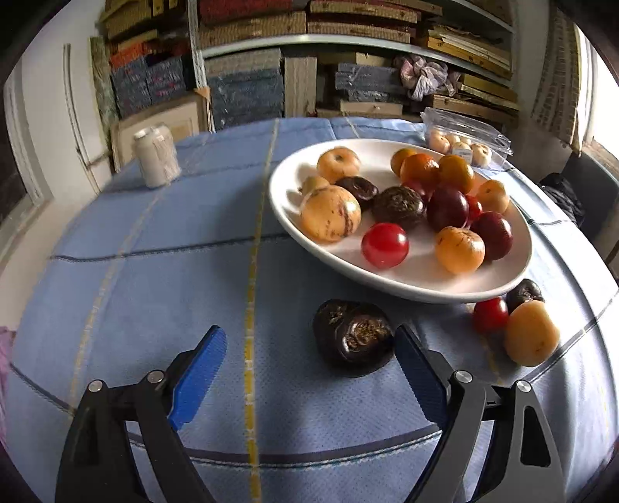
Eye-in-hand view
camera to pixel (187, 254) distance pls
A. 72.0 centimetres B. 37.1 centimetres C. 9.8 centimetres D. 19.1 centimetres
D
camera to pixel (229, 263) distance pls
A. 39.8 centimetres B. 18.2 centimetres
B
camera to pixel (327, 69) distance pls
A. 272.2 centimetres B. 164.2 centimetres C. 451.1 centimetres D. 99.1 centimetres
D
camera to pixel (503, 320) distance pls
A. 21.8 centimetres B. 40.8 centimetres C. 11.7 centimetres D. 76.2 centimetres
C
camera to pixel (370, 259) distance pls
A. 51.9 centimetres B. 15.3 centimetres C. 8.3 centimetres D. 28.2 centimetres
B
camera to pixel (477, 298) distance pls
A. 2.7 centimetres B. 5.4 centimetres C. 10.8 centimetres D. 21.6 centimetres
C
